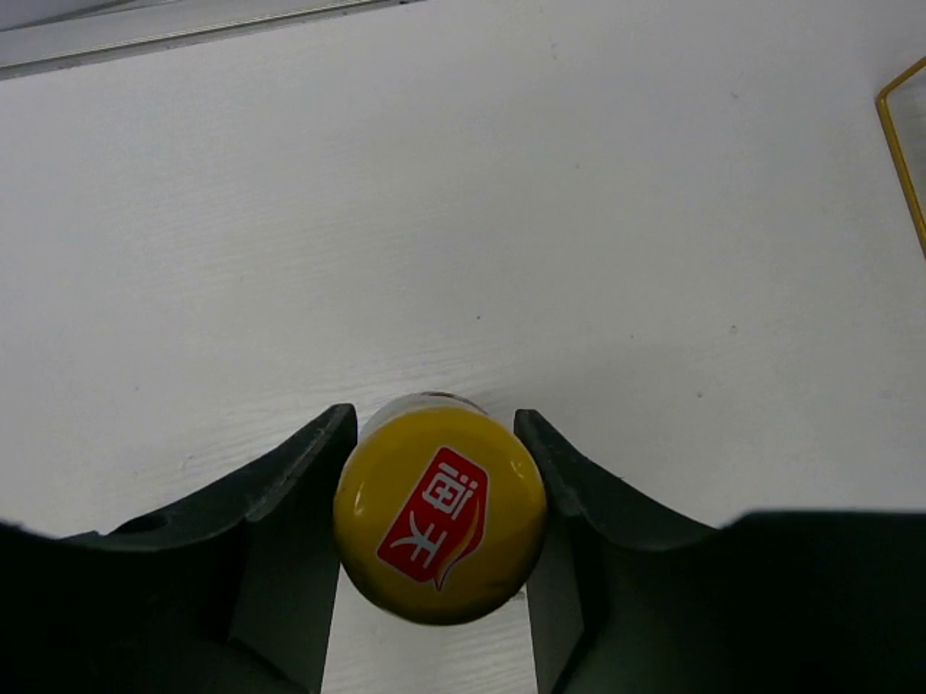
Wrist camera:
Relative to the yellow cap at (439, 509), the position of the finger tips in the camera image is higher.
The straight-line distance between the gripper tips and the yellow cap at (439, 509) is 5.6 centimetres.
